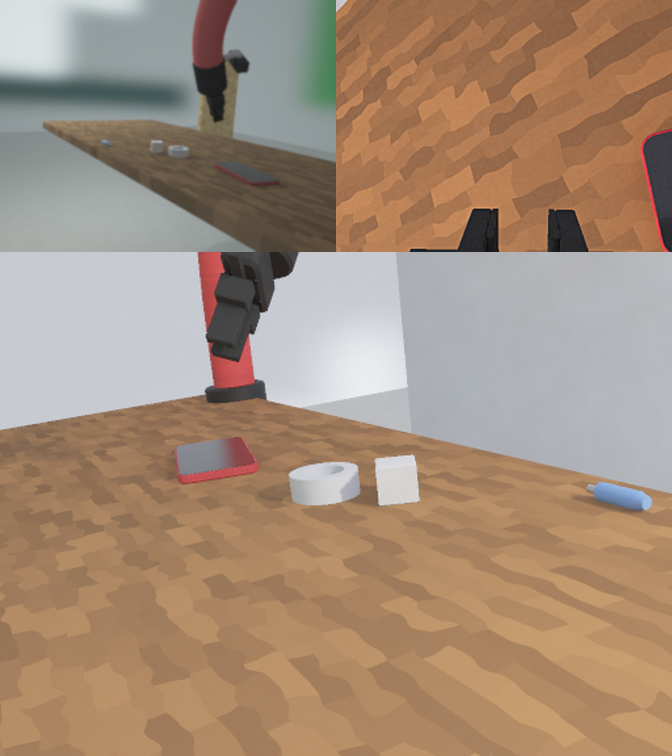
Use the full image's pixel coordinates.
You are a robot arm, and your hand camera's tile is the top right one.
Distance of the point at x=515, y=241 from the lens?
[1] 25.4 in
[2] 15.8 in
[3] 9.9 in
[3] 9.9 in
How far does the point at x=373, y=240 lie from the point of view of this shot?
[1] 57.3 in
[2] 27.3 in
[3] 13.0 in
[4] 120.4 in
[3] 13.0 in
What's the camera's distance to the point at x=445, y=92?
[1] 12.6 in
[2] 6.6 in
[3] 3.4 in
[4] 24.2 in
[1] 12.6 in
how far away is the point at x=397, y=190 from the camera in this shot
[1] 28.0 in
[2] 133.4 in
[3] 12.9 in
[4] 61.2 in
[3] 12.9 in
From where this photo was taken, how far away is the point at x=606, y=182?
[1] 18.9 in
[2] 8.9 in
[2] 8.9 in
